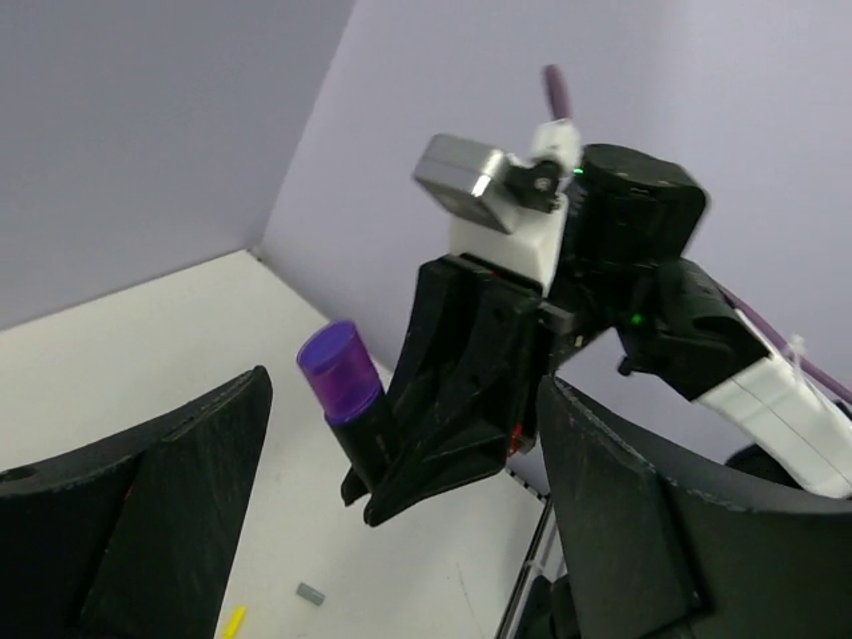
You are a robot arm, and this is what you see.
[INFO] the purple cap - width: 0.024 metres.
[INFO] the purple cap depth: 0.186 metres.
